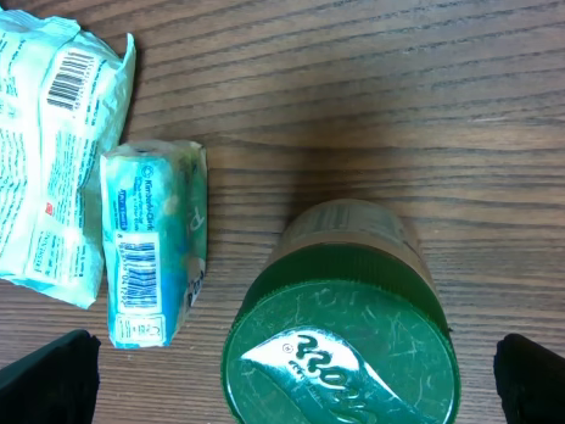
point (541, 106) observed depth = 15.1 centimetres.
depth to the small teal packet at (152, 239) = 14.3 centimetres.
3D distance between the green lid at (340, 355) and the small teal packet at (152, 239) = 7.8 centimetres.
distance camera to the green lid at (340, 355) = 10.2 centimetres.
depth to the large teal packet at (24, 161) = 17.9 centimetres.
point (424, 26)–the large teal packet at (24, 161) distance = 17.8 centimetres.
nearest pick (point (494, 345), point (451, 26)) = Point (451, 26).
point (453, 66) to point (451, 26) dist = 1.5 centimetres.
